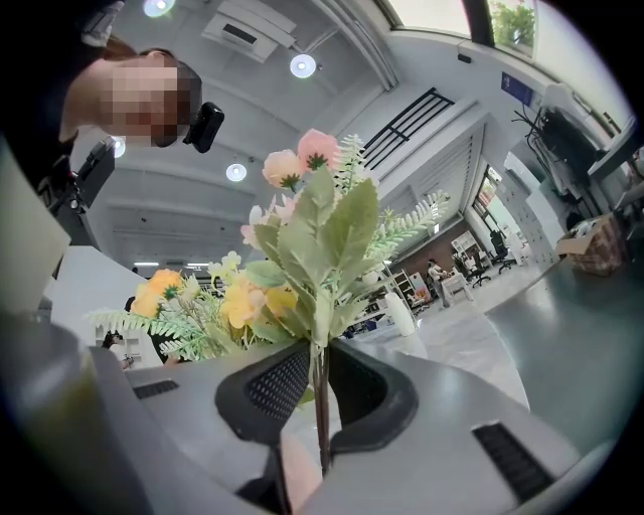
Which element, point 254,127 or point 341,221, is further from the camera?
point 254,127

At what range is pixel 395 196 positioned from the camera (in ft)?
7.647

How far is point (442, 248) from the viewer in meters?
5.331

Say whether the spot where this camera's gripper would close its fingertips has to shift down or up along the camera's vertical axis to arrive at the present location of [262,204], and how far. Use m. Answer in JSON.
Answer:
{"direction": "up", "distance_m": 2.158}

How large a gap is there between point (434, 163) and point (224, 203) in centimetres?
597.6

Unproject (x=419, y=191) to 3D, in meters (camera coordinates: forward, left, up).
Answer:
(2.540, -1.896, 1.403)

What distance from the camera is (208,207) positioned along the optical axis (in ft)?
14.680

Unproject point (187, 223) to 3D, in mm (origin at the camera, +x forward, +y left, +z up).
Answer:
(4462, 5036, 1451)

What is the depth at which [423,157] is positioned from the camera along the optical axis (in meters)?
1.694

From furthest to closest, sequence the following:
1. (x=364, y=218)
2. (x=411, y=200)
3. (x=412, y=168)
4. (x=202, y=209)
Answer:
(x=202, y=209) → (x=411, y=200) → (x=412, y=168) → (x=364, y=218)

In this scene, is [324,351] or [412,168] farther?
[412,168]

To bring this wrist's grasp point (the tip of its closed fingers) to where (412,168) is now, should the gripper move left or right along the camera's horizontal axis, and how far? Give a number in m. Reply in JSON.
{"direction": "right", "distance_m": 1.308}

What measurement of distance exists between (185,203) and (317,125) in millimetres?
4832

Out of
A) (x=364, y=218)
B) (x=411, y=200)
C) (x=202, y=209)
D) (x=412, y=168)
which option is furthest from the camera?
(x=202, y=209)

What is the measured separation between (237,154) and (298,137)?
182.4 cm

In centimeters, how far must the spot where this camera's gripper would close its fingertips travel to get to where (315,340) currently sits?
0.7

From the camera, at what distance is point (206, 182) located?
3766mm

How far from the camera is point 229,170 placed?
113.30 inches

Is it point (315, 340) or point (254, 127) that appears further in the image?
point (254, 127)

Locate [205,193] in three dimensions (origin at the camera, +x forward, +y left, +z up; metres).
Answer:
(4.030, 3.867, 2.285)

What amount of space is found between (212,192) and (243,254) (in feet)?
9.534

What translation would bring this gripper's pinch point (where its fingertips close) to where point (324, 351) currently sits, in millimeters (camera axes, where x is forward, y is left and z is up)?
(3, -8, -17)

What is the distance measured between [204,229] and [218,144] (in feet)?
11.004

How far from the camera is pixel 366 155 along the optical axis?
2.502 m

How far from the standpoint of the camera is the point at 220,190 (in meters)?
4.223

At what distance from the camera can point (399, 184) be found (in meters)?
1.997

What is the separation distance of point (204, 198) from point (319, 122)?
431.4 cm
